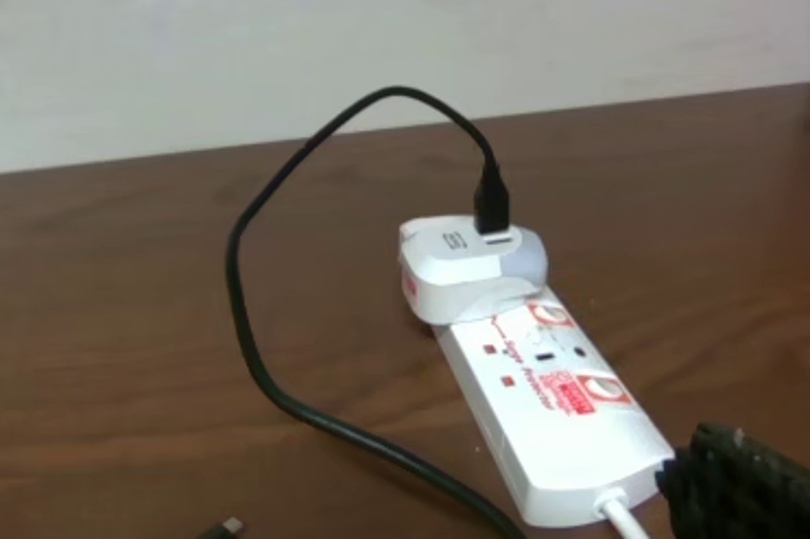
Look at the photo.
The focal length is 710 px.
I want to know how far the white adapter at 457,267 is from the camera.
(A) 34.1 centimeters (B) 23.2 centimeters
A
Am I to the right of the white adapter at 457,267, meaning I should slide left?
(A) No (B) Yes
A
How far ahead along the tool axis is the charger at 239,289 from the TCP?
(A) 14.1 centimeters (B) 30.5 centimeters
B
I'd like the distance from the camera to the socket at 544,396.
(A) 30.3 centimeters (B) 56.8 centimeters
A
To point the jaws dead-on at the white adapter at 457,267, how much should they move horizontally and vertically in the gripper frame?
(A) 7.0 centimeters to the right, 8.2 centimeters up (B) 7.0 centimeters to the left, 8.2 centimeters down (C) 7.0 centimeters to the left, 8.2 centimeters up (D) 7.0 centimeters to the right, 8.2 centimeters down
D
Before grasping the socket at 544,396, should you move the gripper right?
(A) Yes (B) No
A
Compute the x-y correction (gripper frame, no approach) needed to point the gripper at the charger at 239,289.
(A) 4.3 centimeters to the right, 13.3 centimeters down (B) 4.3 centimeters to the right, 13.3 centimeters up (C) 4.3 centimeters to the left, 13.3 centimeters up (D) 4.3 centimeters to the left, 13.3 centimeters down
D
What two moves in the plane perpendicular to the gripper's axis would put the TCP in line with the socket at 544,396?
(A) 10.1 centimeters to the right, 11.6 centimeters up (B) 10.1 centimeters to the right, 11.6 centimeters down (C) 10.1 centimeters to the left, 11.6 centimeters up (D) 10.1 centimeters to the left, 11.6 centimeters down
B
